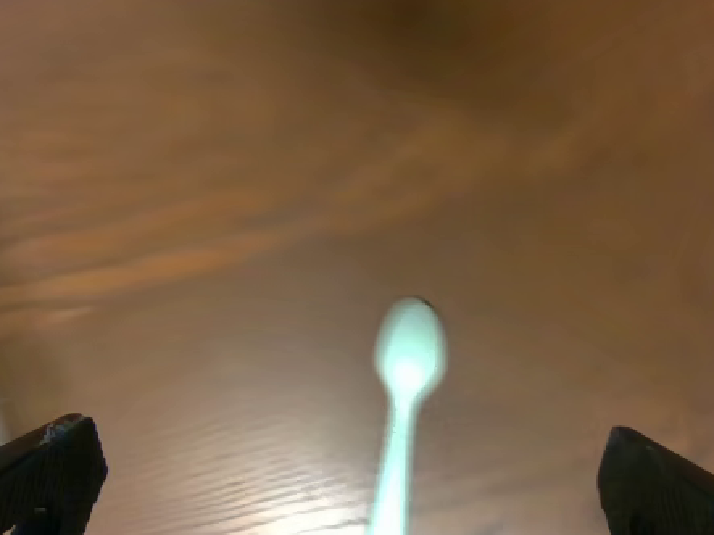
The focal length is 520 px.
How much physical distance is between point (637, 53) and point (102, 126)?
29.4 cm

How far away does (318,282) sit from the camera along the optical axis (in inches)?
11.38

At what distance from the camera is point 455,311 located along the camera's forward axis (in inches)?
11.24

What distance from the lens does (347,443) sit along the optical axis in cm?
29.0

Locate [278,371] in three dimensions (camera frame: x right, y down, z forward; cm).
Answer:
(-4.4, 5.8, 29.1)

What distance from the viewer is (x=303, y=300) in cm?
29.0

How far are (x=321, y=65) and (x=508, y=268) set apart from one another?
0.150 metres

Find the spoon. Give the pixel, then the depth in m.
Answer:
[400, 406], 0.288 m

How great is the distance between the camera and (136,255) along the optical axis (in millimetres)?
294

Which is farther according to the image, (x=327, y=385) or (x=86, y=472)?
(x=327, y=385)

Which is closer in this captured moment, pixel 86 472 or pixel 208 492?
pixel 86 472

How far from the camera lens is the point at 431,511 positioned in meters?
0.289

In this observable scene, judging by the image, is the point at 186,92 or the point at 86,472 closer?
the point at 86,472

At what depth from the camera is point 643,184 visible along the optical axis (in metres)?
0.279

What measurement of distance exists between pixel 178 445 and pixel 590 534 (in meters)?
0.234

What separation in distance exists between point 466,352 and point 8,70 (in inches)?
12.03

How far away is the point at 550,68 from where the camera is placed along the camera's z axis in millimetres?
280

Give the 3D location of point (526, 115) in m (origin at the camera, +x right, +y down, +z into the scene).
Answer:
(0.090, -0.081, 0.281)
